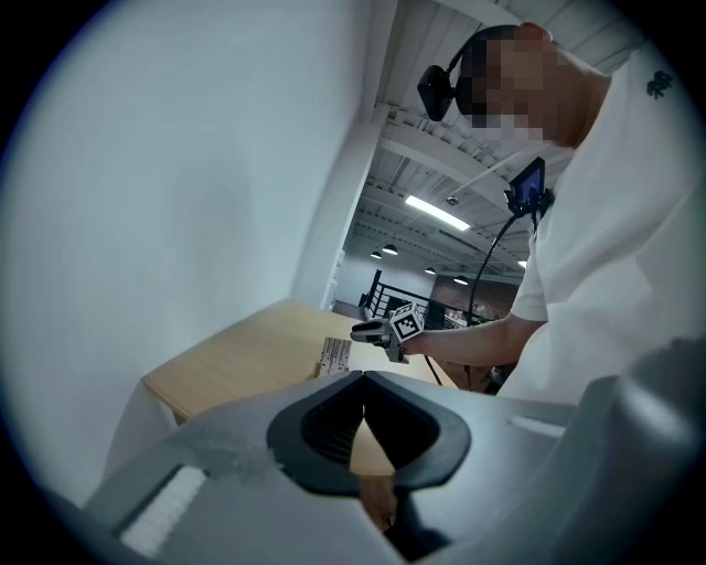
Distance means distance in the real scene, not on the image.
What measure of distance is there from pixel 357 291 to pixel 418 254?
5.592 ft

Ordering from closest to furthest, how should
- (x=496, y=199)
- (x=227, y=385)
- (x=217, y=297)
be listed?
(x=227, y=385) → (x=217, y=297) → (x=496, y=199)

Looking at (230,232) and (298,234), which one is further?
(298,234)

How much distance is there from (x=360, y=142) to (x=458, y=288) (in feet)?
12.778

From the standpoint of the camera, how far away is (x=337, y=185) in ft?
4.168

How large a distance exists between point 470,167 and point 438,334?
217.4 centimetres

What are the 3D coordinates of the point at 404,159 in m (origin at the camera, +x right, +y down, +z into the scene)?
(0.681, -1.744, 1.970)

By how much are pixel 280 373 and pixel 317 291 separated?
3.165 feet

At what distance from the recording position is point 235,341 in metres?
0.454

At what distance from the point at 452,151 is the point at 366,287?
299.8 centimetres

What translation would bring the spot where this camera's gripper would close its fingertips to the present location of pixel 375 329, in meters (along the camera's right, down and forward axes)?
(0.048, 0.075, 0.346)

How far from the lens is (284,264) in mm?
901

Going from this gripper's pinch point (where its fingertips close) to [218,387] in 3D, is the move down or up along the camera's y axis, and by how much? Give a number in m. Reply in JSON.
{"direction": "down", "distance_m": 0.180}

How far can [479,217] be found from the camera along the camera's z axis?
247.6 cm

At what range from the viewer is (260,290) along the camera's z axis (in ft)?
2.337

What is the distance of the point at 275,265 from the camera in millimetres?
793

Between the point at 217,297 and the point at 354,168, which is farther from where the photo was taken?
the point at 354,168

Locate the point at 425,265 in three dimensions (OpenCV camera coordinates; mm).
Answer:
(1680, -444, 3838)

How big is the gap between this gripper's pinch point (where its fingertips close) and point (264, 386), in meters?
0.384

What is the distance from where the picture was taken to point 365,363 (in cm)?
61.6

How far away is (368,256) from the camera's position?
148.60 inches

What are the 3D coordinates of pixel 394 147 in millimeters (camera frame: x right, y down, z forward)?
(426, -1504, 1510)

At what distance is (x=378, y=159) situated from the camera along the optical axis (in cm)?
212.6

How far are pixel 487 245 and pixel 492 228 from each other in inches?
22.89

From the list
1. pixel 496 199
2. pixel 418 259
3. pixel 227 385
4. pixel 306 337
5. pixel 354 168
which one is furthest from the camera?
pixel 418 259

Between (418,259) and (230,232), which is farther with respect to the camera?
(418,259)

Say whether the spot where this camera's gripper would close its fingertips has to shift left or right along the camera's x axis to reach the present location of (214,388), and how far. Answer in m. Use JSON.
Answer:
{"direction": "left", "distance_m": 0.319}
